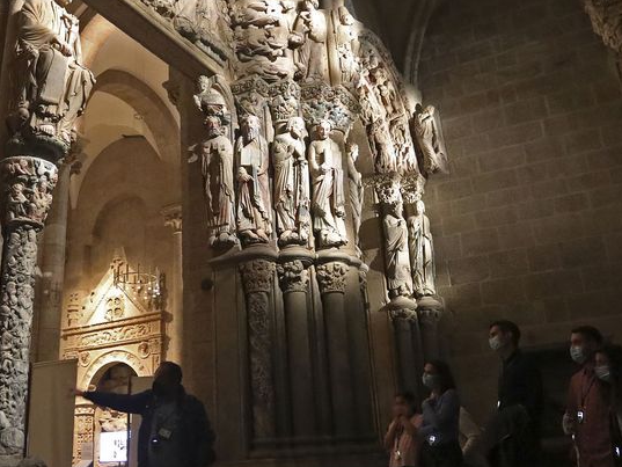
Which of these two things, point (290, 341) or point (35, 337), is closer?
point (290, 341)

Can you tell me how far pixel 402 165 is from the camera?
1165 centimetres

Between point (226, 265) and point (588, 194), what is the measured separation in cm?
705

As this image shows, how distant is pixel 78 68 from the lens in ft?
15.4

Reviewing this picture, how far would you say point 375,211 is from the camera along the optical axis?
1167cm

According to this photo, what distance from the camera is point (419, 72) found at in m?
13.6

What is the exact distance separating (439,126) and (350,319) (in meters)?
6.42

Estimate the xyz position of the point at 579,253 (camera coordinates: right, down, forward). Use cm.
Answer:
(424, 31, 1143)

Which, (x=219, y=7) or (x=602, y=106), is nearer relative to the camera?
(x=219, y=7)

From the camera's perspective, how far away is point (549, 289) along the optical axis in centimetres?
1147

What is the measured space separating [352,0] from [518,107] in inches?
139

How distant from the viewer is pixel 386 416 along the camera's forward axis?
10.7m

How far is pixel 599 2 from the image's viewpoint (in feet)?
24.2

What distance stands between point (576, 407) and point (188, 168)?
546 cm

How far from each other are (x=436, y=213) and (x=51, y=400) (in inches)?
315

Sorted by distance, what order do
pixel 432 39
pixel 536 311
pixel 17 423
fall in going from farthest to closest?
pixel 432 39 > pixel 536 311 > pixel 17 423

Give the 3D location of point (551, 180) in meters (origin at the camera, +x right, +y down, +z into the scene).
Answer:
(3.99, -0.90, 11.96)

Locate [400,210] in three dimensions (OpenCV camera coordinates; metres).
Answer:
(1.42, -0.38, 11.41)

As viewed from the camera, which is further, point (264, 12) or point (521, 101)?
point (521, 101)

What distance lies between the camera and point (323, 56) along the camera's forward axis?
339 inches

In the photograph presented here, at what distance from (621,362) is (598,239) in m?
8.87

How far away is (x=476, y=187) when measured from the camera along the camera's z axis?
12.4 metres

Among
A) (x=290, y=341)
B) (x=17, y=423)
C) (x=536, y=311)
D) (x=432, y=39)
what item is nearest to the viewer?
(x=17, y=423)
